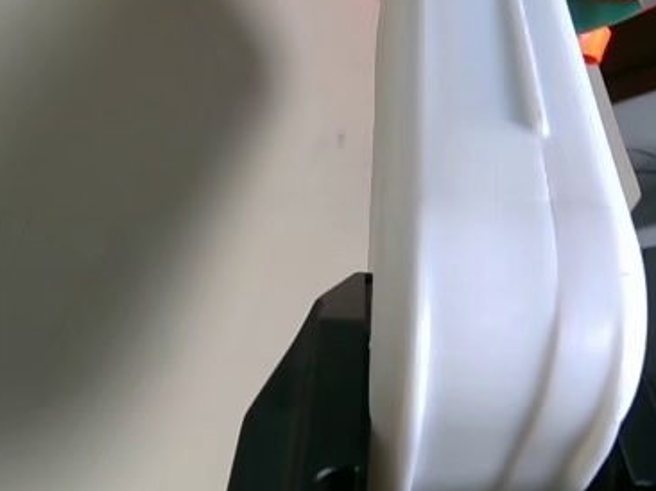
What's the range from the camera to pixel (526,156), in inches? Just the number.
3.3
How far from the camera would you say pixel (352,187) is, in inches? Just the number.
13.0
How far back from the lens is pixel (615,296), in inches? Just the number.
2.9
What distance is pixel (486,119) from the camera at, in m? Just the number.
0.086
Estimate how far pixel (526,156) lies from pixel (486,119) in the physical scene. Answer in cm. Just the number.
0.7
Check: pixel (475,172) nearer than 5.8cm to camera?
no
